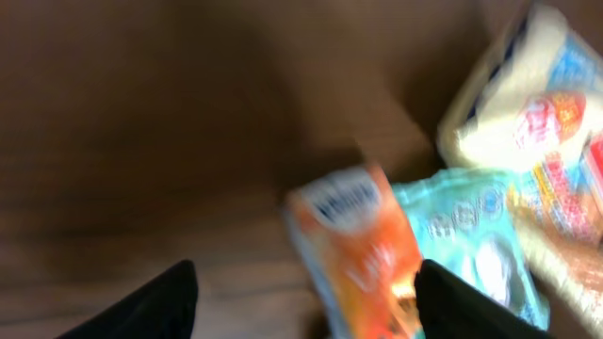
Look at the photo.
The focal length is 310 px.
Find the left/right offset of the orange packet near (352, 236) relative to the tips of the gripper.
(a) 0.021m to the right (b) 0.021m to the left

a

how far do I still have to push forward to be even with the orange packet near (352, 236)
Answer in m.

0.029m.

